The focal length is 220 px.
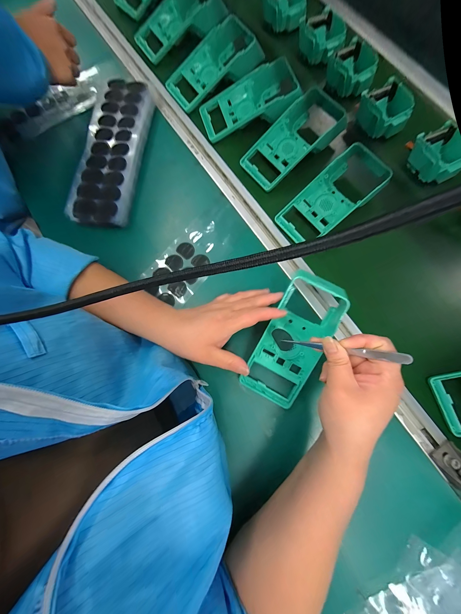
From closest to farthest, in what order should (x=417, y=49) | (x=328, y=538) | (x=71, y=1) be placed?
(x=328, y=538)
(x=417, y=49)
(x=71, y=1)

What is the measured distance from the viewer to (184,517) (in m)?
0.17

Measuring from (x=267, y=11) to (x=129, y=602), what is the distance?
0.85 m

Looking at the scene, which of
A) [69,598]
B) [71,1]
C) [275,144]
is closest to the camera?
[69,598]

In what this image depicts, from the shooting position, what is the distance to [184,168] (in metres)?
0.40

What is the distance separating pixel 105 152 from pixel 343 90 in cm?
45.9

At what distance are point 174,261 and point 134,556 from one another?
1.086ft

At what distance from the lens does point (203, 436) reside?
183 millimetres

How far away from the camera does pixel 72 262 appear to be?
27.7cm

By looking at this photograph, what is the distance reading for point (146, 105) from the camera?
395 millimetres

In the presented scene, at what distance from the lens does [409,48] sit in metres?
0.44

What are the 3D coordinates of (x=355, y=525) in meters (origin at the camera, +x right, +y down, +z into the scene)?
(0.184, 0.321, 0.323)

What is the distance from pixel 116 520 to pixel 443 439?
1.332 feet

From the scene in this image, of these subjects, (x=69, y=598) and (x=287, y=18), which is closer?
(x=69, y=598)

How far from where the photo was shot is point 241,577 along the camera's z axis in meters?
0.22

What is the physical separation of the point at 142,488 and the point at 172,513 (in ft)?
0.11

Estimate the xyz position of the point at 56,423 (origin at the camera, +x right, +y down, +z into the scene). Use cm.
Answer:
(-12.2, 8.2, 15.5)

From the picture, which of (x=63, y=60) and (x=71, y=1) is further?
(x=71, y=1)

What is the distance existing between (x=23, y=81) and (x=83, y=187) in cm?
13.4

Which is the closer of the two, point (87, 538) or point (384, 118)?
point (87, 538)

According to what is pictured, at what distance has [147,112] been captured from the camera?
398mm

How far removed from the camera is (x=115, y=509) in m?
0.15

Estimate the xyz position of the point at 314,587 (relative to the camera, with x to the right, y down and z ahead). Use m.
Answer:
(0.077, 0.258, 0.202)
